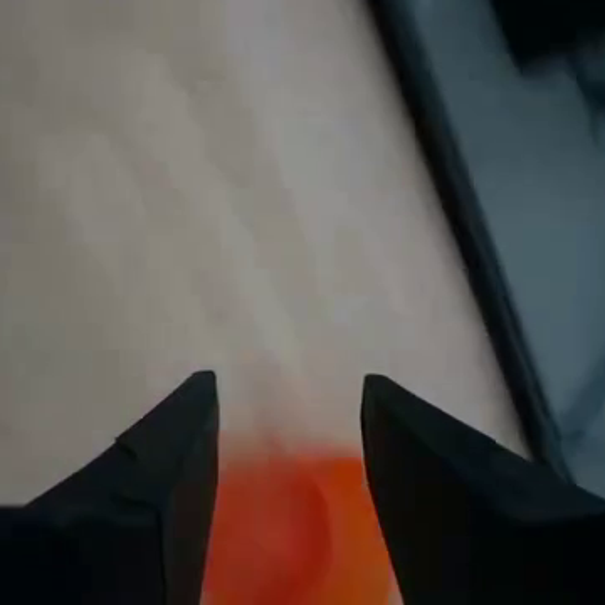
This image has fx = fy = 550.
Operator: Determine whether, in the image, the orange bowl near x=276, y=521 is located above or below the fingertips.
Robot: Below.
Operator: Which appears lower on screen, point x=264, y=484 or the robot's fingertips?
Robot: Point x=264, y=484.
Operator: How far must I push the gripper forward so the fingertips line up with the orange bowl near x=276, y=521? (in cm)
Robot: Approximately 14.8 centimetres.
